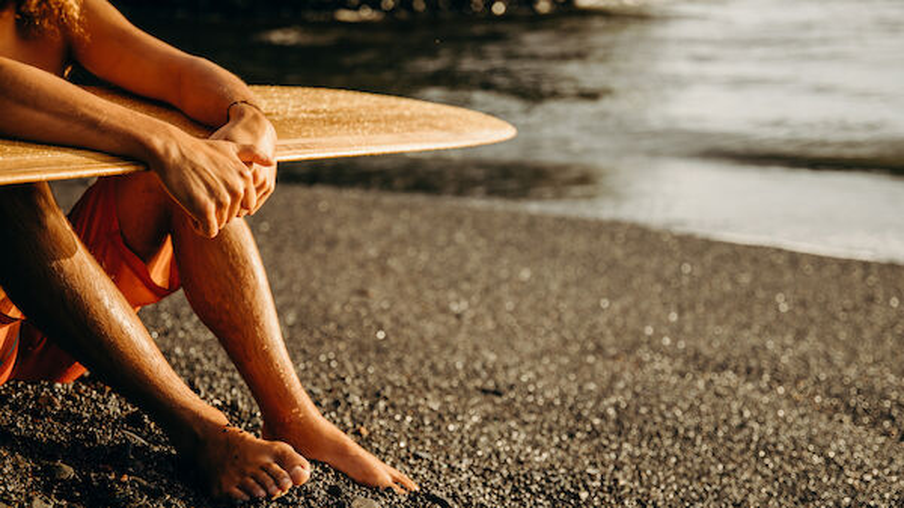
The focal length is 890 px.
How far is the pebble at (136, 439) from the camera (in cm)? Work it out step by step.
Edges: (122, 430), (147, 446)
True size ≈ 6.2 cm
Size in pixels = √((147 − 122)² + (446 − 430)²) = 30 px
Depth = focal length × true size ÷ size in pixels = 890 × 6.2 ÷ 30 = 183.9 cm
